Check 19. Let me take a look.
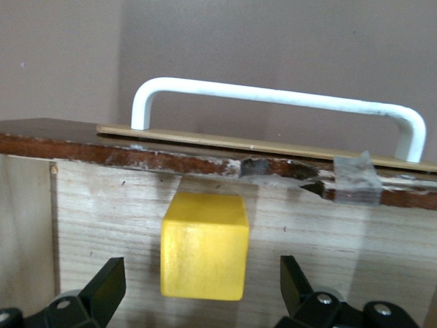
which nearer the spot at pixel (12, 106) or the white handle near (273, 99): the white handle near (273, 99)
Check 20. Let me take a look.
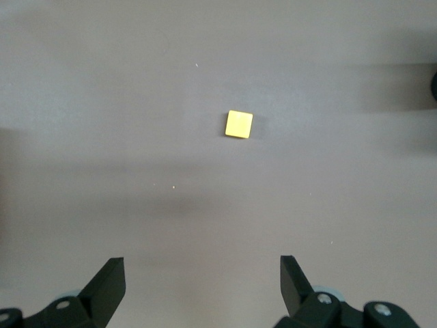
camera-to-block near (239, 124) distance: 0.539m
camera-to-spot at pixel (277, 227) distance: 0.613m
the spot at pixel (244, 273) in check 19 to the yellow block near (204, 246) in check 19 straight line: 0.027m
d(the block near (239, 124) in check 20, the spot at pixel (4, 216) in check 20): 0.592m
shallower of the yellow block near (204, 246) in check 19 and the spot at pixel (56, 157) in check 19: the spot at pixel (56, 157) in check 19
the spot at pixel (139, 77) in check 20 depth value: 0.577m
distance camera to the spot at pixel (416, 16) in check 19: 0.258m
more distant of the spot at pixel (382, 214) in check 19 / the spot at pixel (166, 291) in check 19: the spot at pixel (382, 214) in check 19
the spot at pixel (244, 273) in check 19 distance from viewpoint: 0.144m
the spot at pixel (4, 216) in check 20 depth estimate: 0.619m
